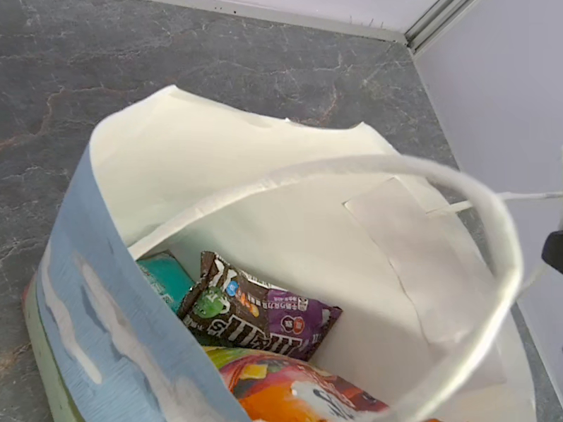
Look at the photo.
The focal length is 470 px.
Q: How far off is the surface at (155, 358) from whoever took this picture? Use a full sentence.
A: The surface at (155, 358) appears at a camera distance of 15.3 centimetres.
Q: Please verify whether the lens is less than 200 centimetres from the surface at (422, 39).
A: yes
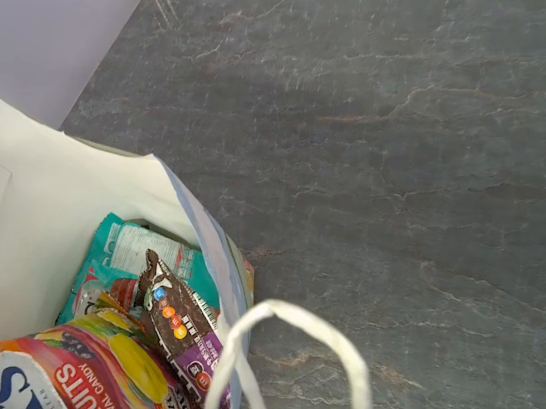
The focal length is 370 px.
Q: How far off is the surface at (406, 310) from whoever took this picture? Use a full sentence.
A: The surface at (406, 310) appears at a camera distance of 36.8 centimetres.
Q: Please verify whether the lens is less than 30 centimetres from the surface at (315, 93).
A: no
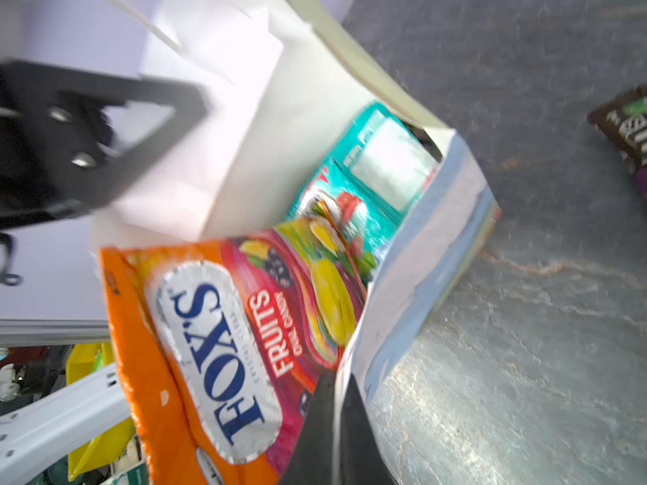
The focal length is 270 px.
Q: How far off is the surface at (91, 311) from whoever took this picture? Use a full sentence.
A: The surface at (91, 311) appears at a camera distance of 57.7 centimetres.
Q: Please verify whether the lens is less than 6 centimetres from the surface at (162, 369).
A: no
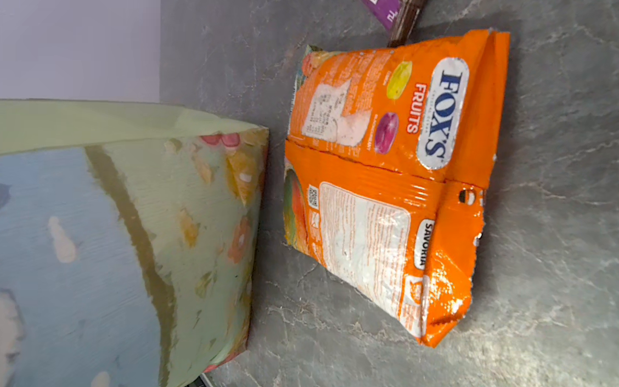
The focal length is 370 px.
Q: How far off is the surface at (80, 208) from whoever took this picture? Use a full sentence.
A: The surface at (80, 208) appears at a camera distance of 20.4 centimetres.
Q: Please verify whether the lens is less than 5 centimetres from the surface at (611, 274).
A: no
